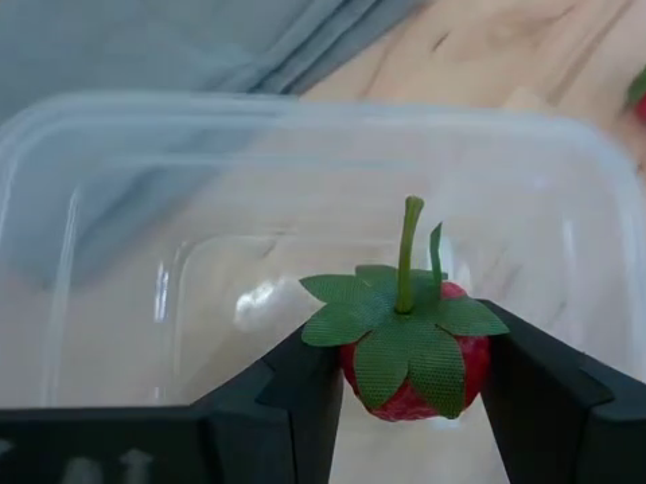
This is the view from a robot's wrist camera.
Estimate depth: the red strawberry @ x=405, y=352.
0.078 m.
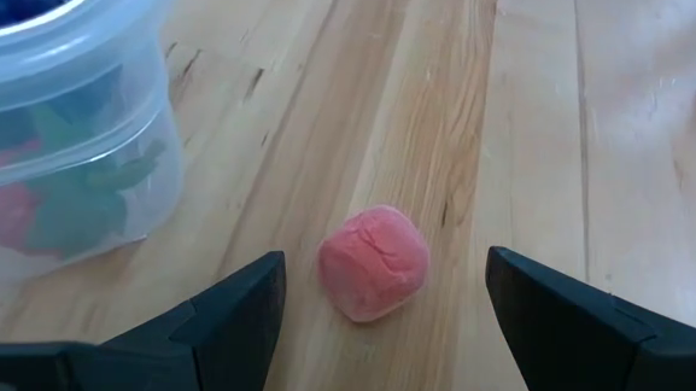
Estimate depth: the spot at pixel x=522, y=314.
0.087 m.
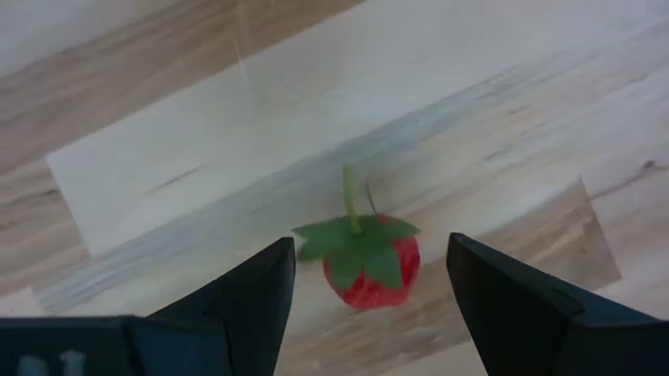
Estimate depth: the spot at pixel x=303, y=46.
0.125 m.
